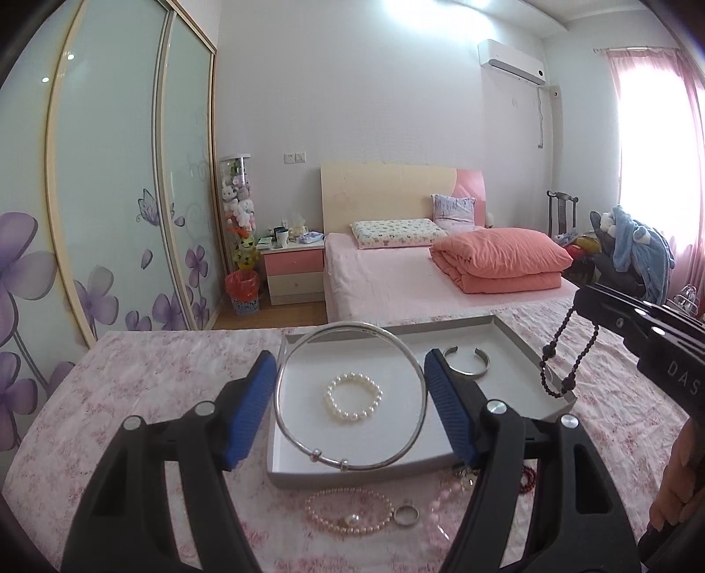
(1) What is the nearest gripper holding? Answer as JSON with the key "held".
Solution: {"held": "silver bangle"}
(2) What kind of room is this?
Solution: It is a bedroom.
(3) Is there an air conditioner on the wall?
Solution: Yes, there is a white air conditioner high on the wall.
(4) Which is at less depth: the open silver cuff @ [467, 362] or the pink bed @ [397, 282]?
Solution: the open silver cuff
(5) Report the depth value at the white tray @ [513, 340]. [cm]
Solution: 33.9 centimeters
